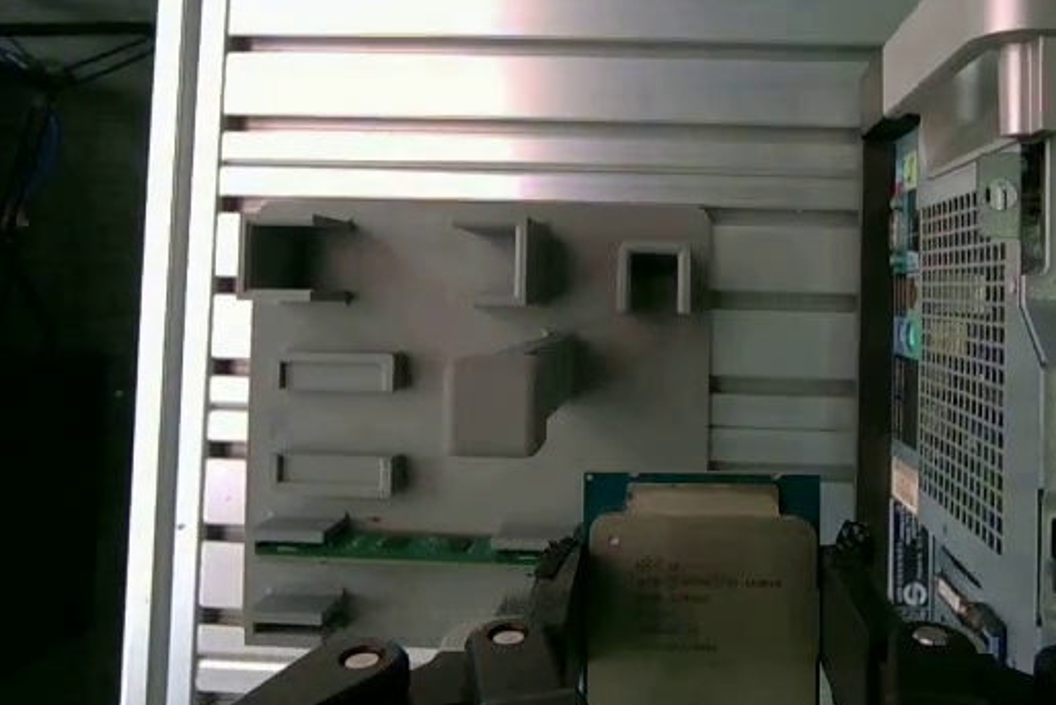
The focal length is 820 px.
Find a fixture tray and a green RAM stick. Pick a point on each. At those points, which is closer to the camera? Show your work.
Fixture tray: at (473, 389), depth: about 24.1 cm
Green RAM stick: at (391, 541), depth: about 36.4 cm
Compare the depths: 24.1 < 36.4
Closer to the camera: fixture tray
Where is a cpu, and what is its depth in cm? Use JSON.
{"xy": [697, 611], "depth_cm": 15.1}
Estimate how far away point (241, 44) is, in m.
0.405
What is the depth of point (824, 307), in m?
0.383
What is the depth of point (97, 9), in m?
1.284
